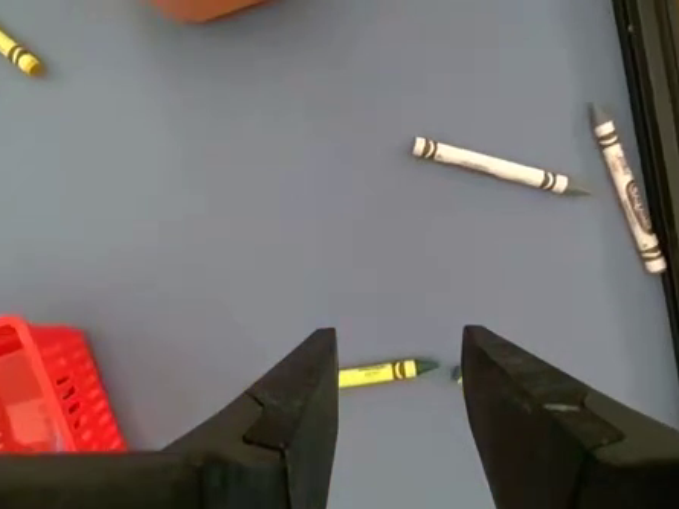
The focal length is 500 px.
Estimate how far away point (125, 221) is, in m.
0.252
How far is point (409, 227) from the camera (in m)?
0.251
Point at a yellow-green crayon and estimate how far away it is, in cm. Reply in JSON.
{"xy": [394, 371], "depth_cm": 25.2}
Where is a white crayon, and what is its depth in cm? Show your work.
Pixel: (608, 139)
Edges: (596, 105), (658, 274)
Span in the image = √((658 − 596)² + (274 − 105)²) = 180 px
Physical span ≈ 8.9 cm
Depth = focal length × physical span / span in the image = 500 × 8.9 / 180 = 24.7 cm
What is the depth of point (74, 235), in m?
0.253
